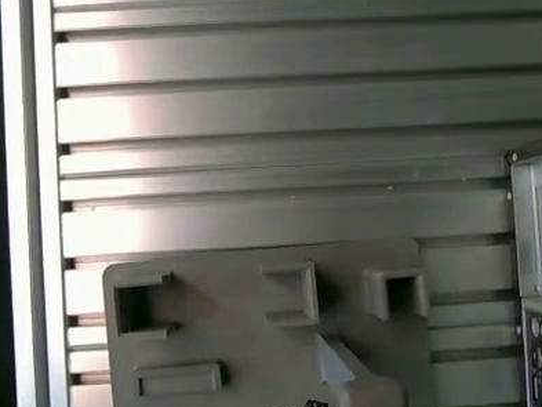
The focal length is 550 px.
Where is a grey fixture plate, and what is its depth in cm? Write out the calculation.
Position in the image: (236, 342)
Edges: (111, 382), (430, 361)
Span in pixels = sqrt((430 - 111)**2 + (382 - 361)**2) = 320 px
True span ~ 21.8 cm
Distance = focal length * true span / span in pixels = 550 * 21.8 / 320 = 37.5 cm
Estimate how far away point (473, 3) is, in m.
0.386
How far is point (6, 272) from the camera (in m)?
1.188
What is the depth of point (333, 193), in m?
0.381
